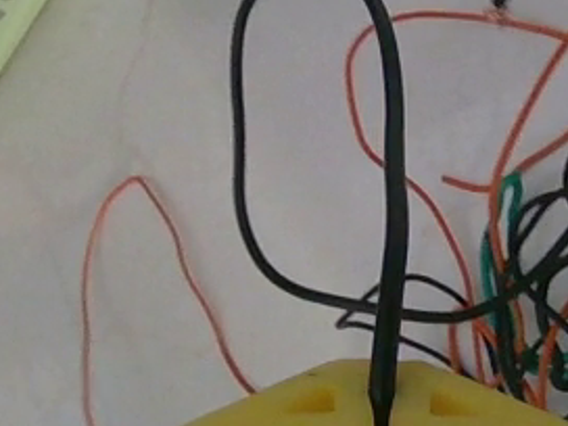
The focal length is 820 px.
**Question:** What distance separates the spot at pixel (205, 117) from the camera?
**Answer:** Its depth is about 31.8cm.

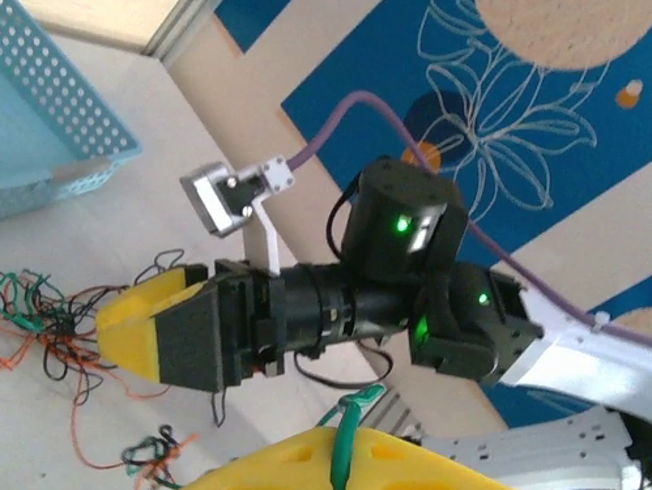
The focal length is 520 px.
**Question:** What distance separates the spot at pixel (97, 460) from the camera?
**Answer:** Its depth is about 43.3cm.

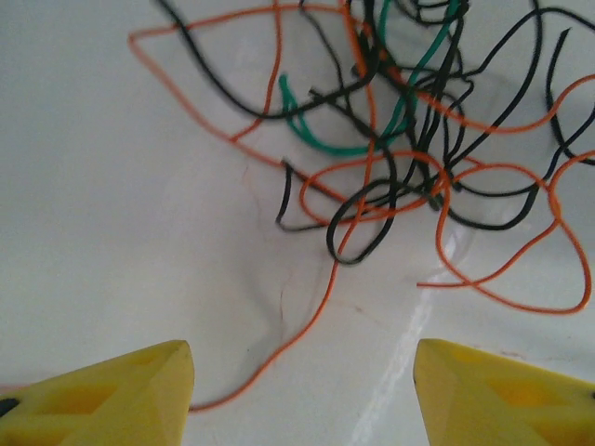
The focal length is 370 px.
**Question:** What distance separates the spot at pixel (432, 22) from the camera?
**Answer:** Its depth is about 16.2cm.

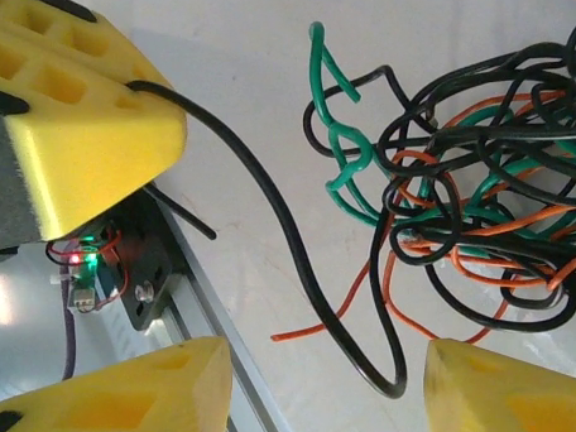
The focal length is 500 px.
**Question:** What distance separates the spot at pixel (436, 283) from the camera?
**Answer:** Its depth is about 16.3cm.

